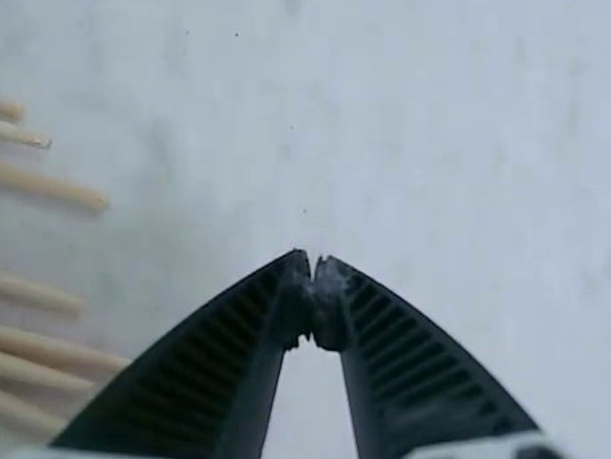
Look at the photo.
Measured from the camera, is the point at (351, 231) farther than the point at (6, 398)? Yes
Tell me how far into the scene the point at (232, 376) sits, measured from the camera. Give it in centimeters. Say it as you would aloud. Ten centimetres
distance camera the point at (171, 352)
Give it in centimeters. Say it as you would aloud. Ten centimetres
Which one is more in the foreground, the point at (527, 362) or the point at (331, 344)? The point at (331, 344)
